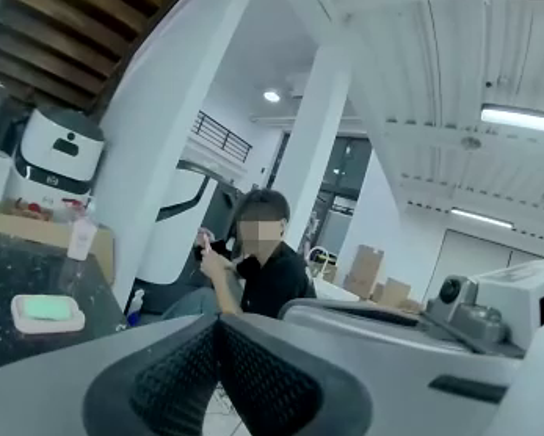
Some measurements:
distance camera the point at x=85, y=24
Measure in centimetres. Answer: The camera is 112.8 cm from the point at x=85, y=24.
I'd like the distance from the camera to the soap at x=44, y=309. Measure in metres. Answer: 0.278 m from the camera.
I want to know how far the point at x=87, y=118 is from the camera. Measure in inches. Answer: I'd estimate 46.0 in.
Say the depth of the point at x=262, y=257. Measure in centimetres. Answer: Depth: 93.5 cm.
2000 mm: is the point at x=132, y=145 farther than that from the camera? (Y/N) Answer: N.
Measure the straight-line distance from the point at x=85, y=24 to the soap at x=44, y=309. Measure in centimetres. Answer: Around 217.6 cm.
